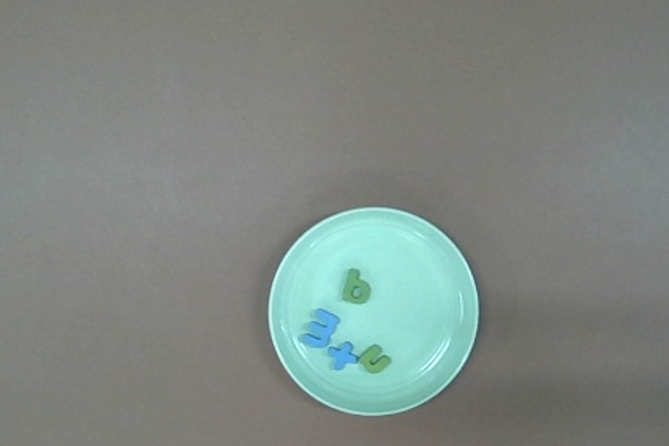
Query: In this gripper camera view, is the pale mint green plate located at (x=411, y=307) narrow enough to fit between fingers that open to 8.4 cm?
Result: No
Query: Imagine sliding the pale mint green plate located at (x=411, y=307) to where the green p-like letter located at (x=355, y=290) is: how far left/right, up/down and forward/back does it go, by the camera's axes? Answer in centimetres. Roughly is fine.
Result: Left: 6 cm; up: 2 cm; back: 0 cm
